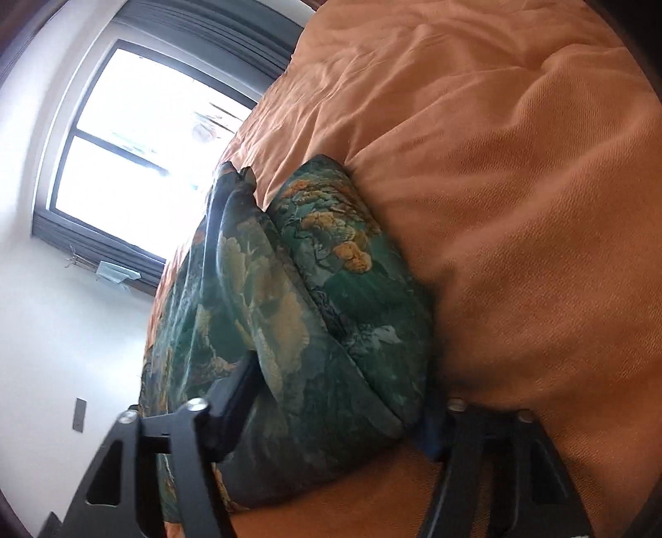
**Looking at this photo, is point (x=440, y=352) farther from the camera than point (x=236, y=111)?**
no

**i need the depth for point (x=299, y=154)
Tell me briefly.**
Depth: 24.9cm.

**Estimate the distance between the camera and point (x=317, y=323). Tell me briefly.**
That's 8.9cm.

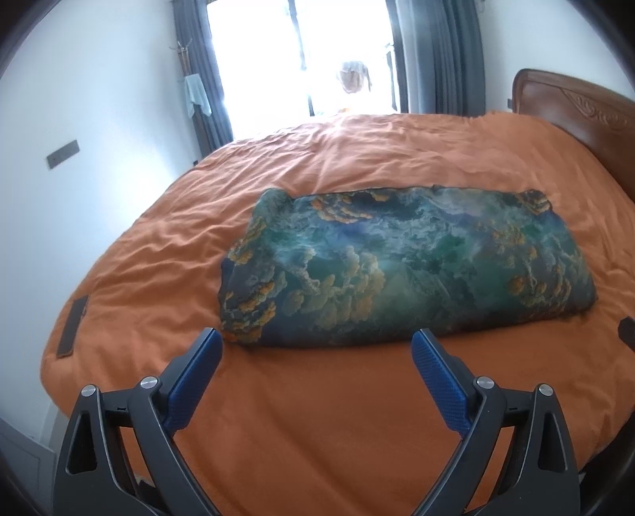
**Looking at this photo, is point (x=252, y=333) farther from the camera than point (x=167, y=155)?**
no

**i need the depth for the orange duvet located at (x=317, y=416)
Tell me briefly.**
Depth: 17.9cm.

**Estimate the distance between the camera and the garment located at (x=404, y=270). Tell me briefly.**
That's 23.7cm.

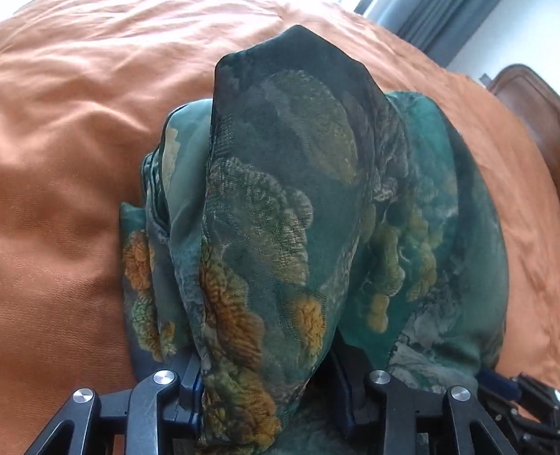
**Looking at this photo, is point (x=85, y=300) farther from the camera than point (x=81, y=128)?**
no

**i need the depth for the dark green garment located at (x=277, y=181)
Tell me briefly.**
Depth: 7.4cm.

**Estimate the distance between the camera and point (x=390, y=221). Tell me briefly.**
That's 11.1cm.

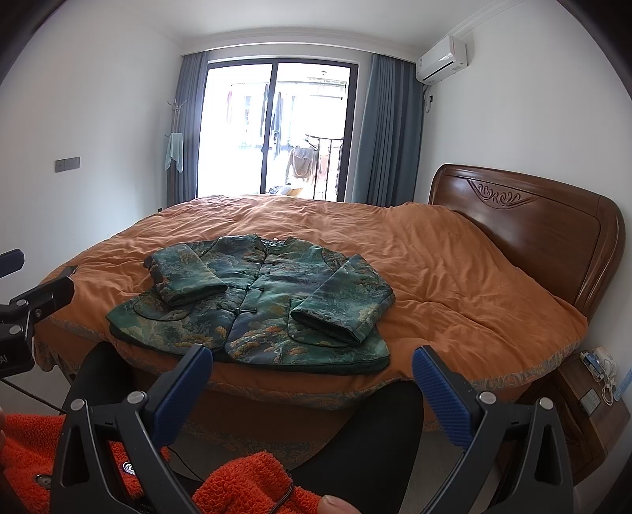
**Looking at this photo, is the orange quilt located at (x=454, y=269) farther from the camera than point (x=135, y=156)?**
no

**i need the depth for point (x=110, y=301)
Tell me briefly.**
Depth: 42.3cm.

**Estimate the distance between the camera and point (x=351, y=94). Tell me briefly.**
That's 231.2cm.

